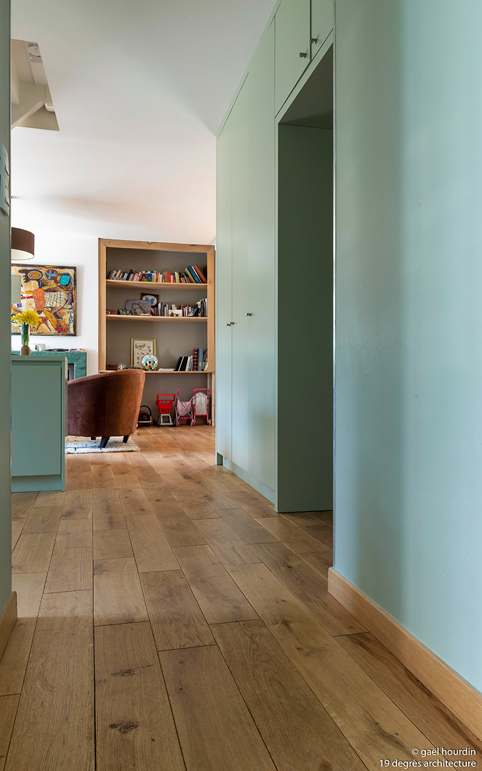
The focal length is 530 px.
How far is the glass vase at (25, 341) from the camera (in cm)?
373.4
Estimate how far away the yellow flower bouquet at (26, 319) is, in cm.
380.5
